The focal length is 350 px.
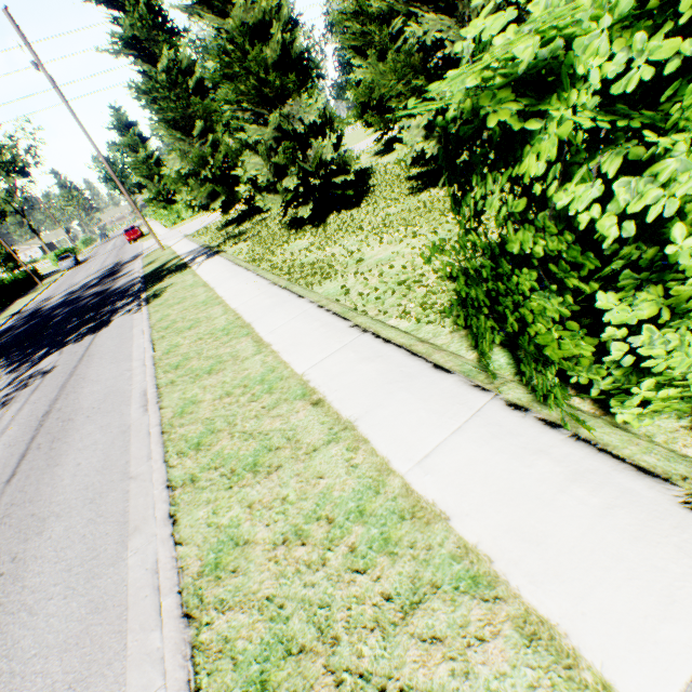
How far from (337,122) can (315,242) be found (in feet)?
11.7

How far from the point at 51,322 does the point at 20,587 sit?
1638 centimetres

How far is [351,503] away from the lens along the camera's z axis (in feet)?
9.37

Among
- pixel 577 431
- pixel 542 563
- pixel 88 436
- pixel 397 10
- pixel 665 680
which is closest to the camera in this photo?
pixel 665 680

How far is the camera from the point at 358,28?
1795cm

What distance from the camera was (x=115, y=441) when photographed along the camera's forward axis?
526 cm

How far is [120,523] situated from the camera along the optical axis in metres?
3.79

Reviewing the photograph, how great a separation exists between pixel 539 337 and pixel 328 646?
2.35 metres

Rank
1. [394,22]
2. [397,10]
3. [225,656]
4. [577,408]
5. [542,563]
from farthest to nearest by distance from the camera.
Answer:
1. [394,22]
2. [397,10]
3. [577,408]
4. [225,656]
5. [542,563]

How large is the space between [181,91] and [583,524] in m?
21.0

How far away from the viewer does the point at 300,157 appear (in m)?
10.7

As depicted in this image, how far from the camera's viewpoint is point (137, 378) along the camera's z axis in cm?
693

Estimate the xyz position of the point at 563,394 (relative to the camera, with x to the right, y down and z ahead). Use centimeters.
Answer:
(184, 41, 292)

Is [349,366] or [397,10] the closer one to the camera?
[349,366]

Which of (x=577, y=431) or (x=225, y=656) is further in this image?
(x=577, y=431)

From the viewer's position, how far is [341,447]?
339cm

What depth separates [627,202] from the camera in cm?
155

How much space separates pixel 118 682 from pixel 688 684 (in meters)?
3.43

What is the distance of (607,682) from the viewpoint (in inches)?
64.0

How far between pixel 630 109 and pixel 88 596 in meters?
5.31

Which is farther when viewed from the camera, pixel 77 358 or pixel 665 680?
pixel 77 358

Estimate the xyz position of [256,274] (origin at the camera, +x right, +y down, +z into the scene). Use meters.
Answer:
(-2.50, -2.01, 9.68)

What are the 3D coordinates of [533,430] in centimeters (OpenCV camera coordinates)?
(152, 69, 281)
